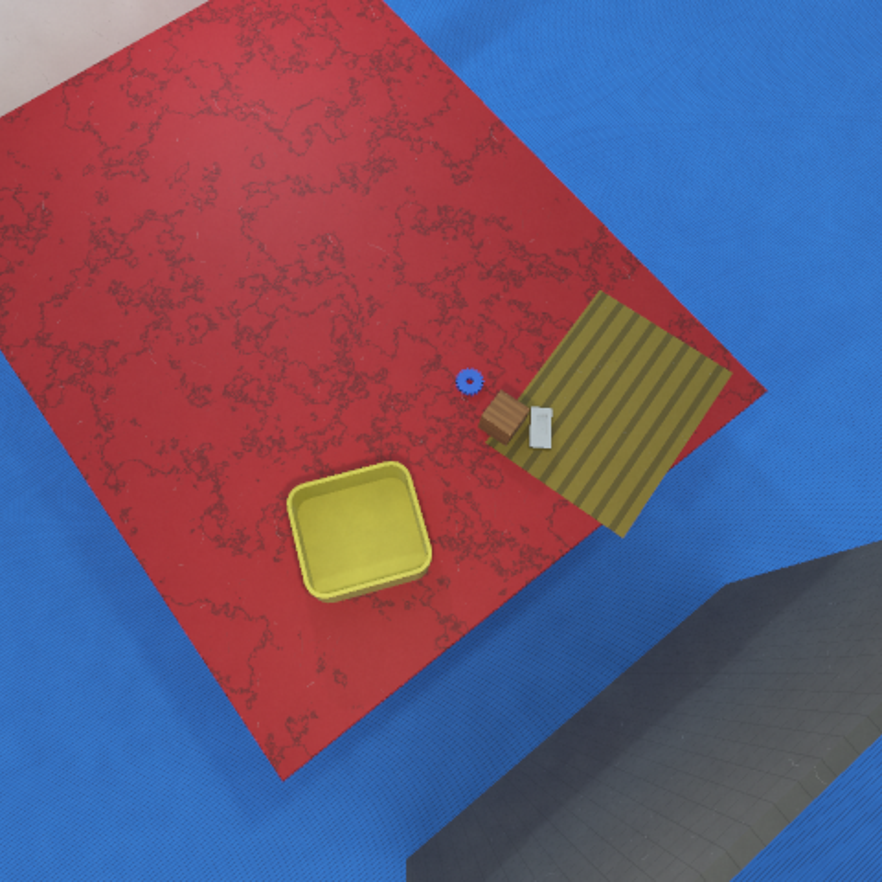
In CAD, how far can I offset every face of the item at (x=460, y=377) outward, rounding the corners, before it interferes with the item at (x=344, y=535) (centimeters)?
16.8

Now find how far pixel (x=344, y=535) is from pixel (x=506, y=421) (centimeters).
29.8

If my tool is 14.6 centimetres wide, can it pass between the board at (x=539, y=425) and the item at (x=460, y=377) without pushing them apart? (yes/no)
No

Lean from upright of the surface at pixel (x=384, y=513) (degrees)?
90

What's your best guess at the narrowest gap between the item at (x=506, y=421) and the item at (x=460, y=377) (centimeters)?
3.1

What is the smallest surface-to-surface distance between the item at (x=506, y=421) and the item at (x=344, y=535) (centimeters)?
14.2

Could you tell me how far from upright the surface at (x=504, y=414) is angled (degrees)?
90

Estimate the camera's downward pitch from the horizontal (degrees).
72

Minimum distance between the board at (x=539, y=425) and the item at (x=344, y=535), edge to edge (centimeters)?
19.5

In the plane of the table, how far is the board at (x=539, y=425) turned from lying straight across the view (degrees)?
86

